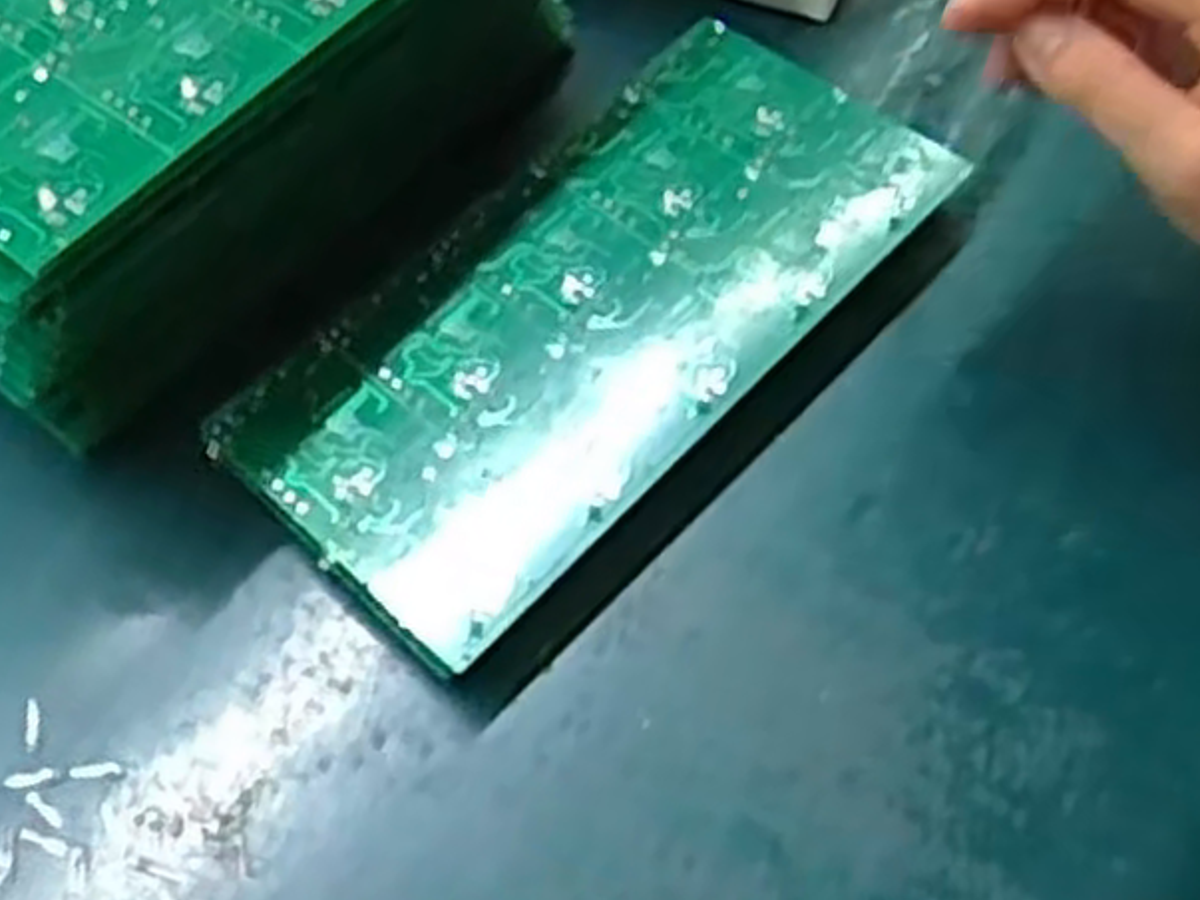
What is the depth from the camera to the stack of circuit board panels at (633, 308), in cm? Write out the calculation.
Edges: (317, 566), (819, 75)
True size parallel to the image plane: about 21.0 cm
Size in the image = sqrt((819 - 317)^2 + (566 - 75)^2) = 702 px
Focal length: about 1510 px
Depth = focal length * true size / size in the image = 1510 * 21.0 / 702 = 45.2 cm
